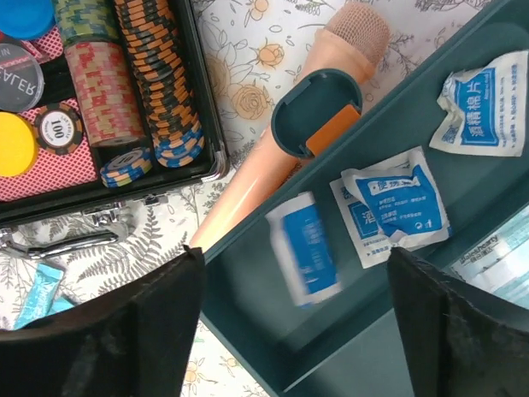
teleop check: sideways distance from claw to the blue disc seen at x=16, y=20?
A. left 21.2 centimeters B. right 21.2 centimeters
A.
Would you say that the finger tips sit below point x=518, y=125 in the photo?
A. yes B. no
A.
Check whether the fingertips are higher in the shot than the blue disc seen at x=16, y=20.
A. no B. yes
A.
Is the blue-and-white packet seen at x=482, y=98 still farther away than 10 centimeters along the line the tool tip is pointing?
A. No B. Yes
A.
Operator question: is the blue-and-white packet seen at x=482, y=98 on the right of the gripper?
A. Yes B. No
A.
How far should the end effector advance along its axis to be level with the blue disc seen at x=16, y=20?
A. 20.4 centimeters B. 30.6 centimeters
A.
